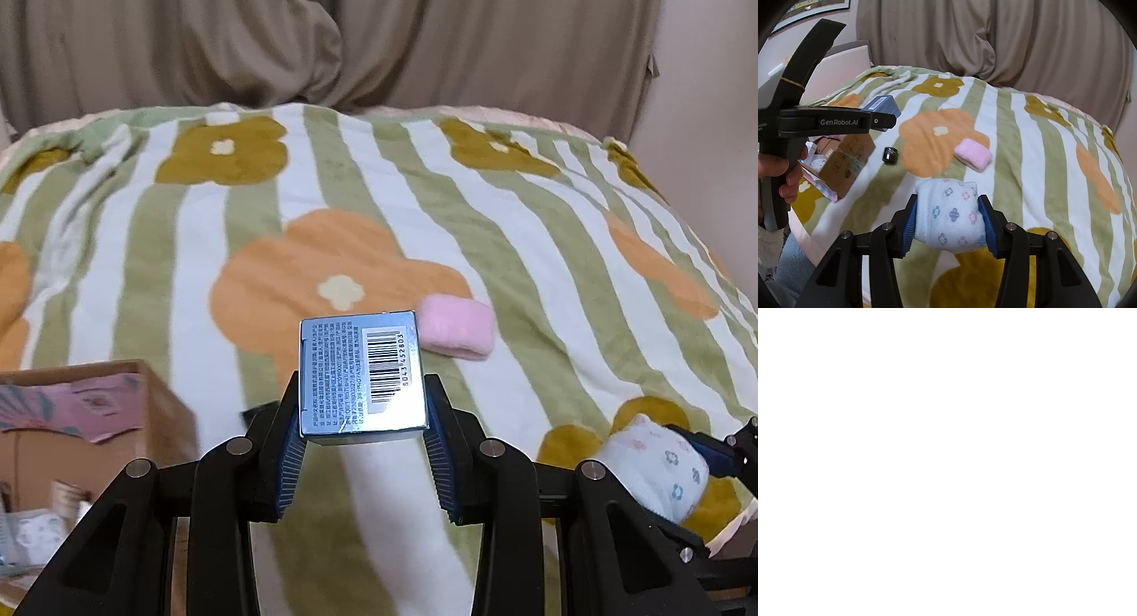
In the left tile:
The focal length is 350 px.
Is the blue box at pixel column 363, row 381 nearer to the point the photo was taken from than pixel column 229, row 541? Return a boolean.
false
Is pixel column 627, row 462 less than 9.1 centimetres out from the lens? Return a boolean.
false
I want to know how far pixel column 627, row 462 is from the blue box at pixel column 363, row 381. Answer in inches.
Straight line: 5.3 inches.
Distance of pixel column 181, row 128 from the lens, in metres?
Depth: 0.577 metres.
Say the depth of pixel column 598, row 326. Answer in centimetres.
The depth is 38.2 centimetres.
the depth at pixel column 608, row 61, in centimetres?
About 76.7 centimetres.
